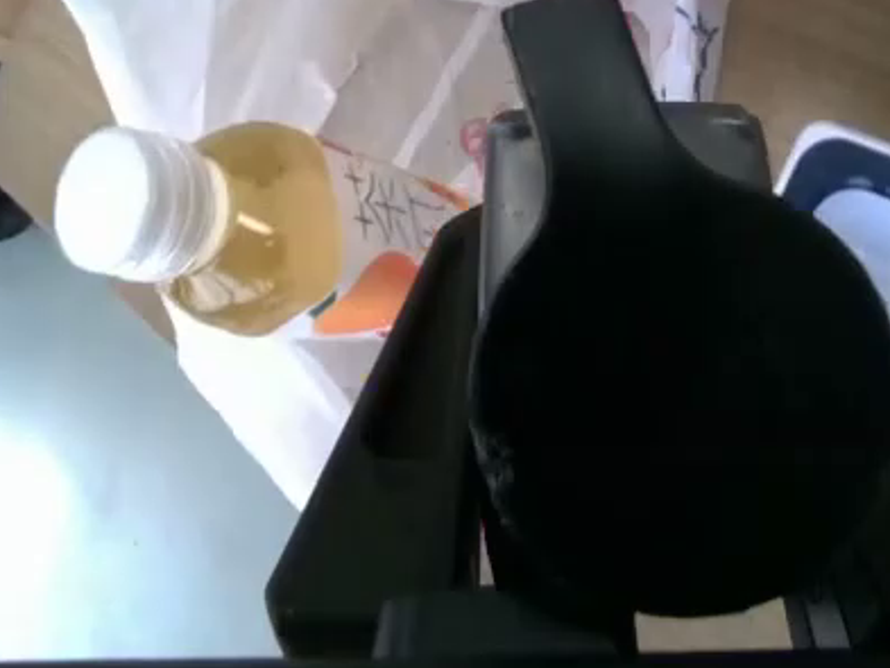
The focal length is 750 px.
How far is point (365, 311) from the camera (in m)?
0.251
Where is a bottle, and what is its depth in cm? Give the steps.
Position in the image: (272, 227)
Endpoints: (212, 325), (289, 126)
Span in pixels = sqrt((289 - 212)^2 + (325 - 126)^2) = 213 px
True span: about 6.4 cm
Distance from the camera = focal length * true span / span in pixels = 750 * 6.4 / 213 = 22.5 cm
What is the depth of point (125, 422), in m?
1.398
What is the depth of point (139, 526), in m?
1.335
